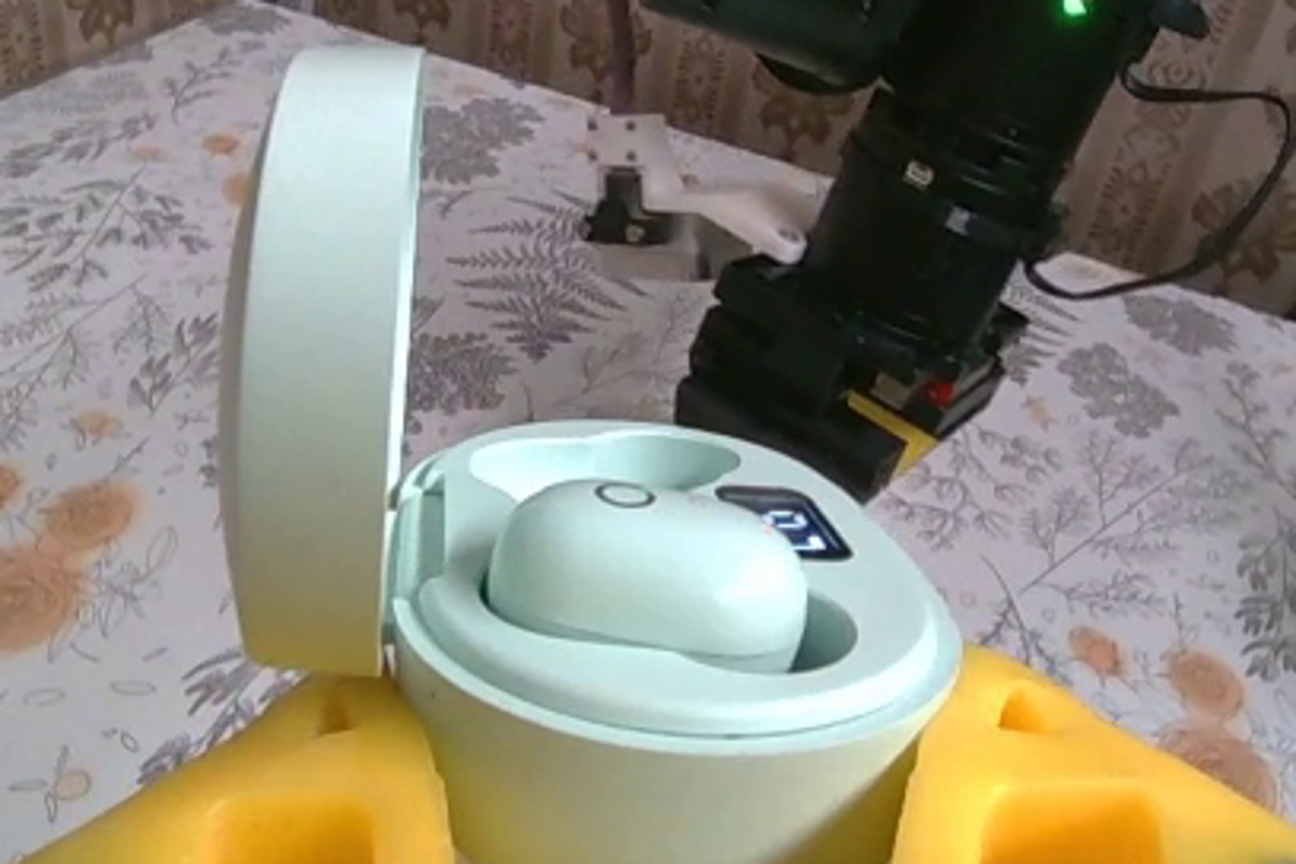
width (the lid located at (316, 322)): 0.012 metres
the seated earbud located at (598, 560) long side: 0.021 metres
longest side of the lid located at (316, 322): 0.044 metres
distance between the seated earbud located at (598, 560) and the charging case located at (655, 792): 0.015 metres
